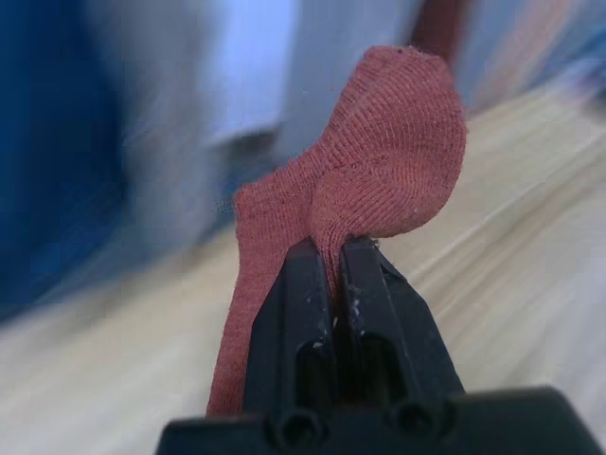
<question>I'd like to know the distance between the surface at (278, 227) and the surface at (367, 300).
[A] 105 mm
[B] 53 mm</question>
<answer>[B] 53 mm</answer>
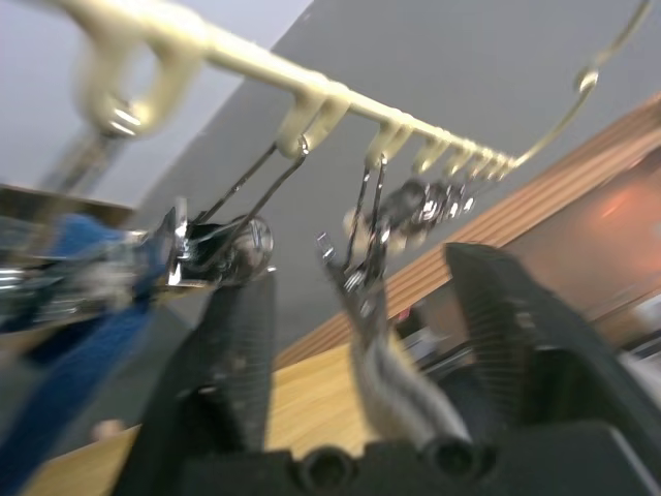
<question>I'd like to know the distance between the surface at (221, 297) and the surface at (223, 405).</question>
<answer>30 mm</answer>
